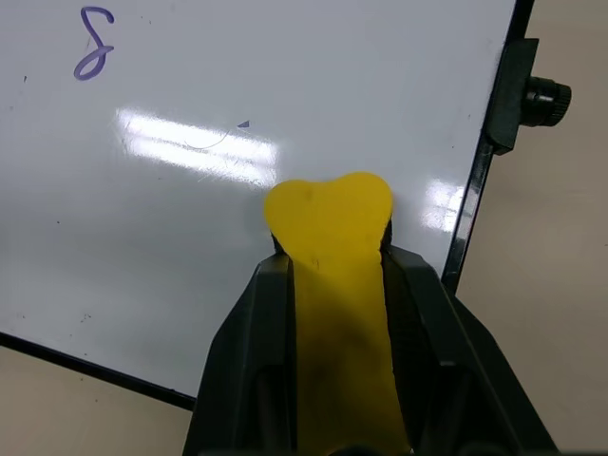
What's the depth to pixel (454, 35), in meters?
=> 0.110
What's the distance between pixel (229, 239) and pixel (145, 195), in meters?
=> 0.030
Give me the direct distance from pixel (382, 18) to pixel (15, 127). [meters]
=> 0.124
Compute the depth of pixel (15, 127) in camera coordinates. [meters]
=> 0.123
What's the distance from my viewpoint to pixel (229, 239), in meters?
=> 0.114
